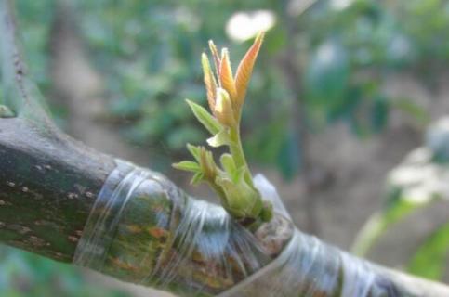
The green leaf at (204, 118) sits 230 mm from the camera.
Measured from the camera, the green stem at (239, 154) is 230 mm away.
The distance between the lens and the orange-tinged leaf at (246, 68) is 223 mm.
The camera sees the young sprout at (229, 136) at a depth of 227 mm.
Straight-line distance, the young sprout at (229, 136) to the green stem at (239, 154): 6 mm.
